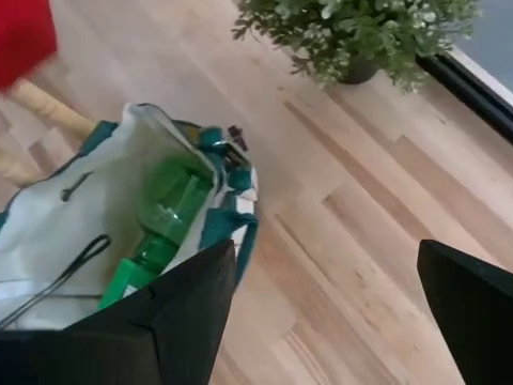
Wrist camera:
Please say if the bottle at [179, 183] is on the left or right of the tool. left
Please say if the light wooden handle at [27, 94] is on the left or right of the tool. left
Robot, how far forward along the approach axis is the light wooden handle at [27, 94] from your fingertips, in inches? 5.9 inches
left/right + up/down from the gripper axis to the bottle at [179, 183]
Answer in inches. left: 4.5 inches, down: 1.6 inches
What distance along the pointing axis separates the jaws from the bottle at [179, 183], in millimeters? 182 millimeters
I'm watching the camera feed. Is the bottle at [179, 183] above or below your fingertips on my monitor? above
